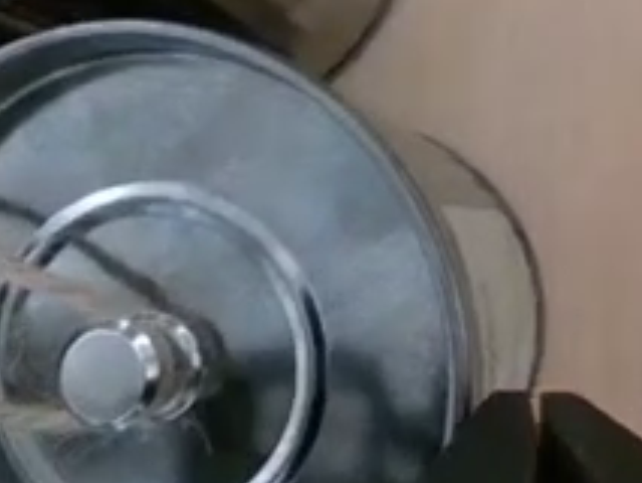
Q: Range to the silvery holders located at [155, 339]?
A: 0.116 metres
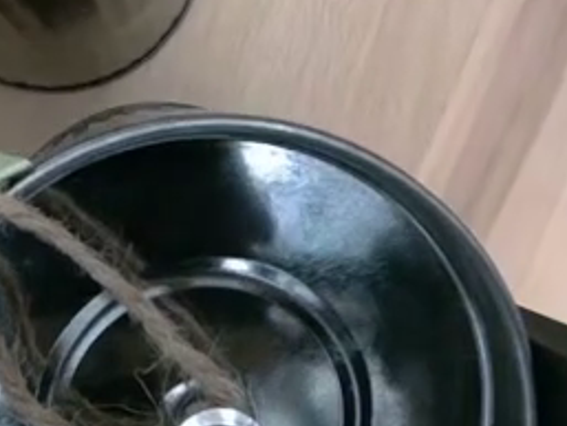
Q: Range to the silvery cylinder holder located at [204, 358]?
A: 0.083 metres
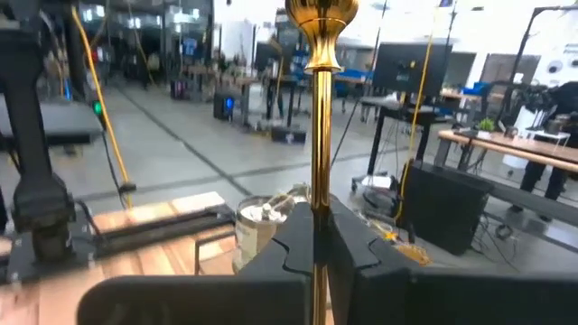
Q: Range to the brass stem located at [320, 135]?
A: 0.099 metres
